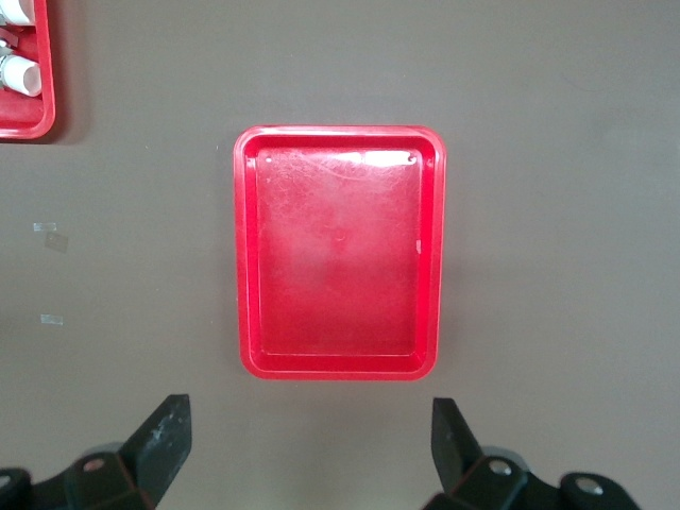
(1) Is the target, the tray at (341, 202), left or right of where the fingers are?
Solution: Right
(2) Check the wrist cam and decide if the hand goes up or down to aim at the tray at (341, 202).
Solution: Up
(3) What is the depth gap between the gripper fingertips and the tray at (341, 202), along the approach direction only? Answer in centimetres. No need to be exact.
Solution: Approx. 40 cm
